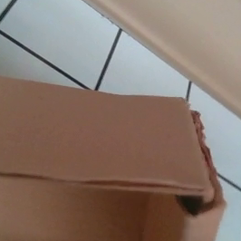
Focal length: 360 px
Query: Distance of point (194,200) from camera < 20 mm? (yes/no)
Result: No
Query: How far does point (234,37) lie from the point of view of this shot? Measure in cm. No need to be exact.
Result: 40 cm
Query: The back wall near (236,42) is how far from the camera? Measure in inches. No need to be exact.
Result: 16 in
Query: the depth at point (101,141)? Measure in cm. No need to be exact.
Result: 7 cm
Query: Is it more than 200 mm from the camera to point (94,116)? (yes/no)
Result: No
